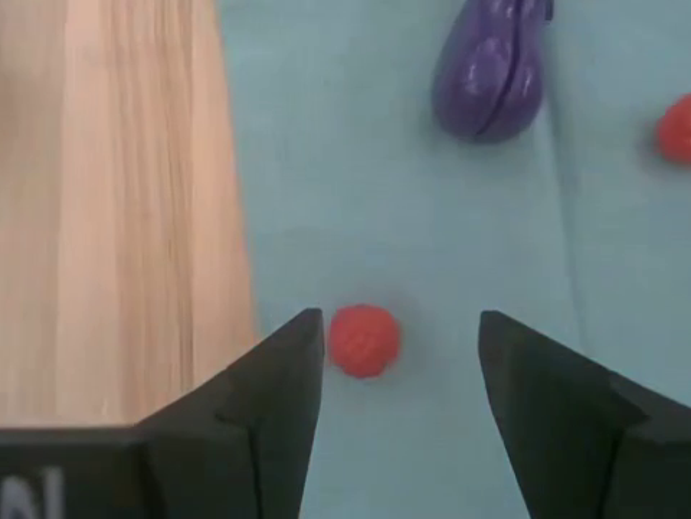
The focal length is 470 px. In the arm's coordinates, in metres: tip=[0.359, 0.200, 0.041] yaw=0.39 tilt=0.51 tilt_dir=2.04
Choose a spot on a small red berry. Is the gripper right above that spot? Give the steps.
Small red berry: at (363, 340)
Going straight down, the gripper lands at: (404, 334)
Offset right in the image: about -0.012 m
Offset up in the image: about -0.001 m
Image right, in the arm's axes = (cos(yaw), sin(yaw)) = (cos(0.39), sin(0.39)) = (0.925, 0.380)
Image up, in the arm's axes = (-sin(yaw), cos(yaw)) = (-0.380, 0.925)
Move = offset right * image right + offset up * image up = -0.012 * (0.925, 0.380) + (-0.001) * (-0.380, 0.925) = (-0.011, -0.005) m
Target = tip + move = (0.359, 0.200) + (-0.011, -0.005) = (0.348, 0.195) m
Distance to move = sqrt((-0.011)^2 + (-0.005)^2) = 0.012 m
Lined up (within 0.02 m)? 0.012 < 0.02, so yes
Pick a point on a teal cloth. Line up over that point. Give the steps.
Teal cloth: at (654, 289)
Going straight down, the gripper lands at: (404, 334)
Offset right in the image: about 0.083 m
Offset up in the image: about 0.015 m
Image right, in the arm's axes = (cos(yaw), sin(yaw)) = (cos(0.39), sin(0.39)) = (0.925, 0.380)
Image up, in the arm's axes = (-sin(yaw), cos(yaw)) = (-0.380, 0.925)
Move = offset right * image right + offset up * image up = 0.083 * (0.925, 0.380) + 0.015 * (-0.380, 0.925) = (0.071, 0.045) m
Target = tip + move = (0.359, 0.200) + (0.071, 0.045) = (0.430, 0.245) m
Distance to move = sqrt(0.071^2 + 0.045^2) = 0.084 m
Lined up already (within 0.02 m)? 0.084 >= 0.02, so no
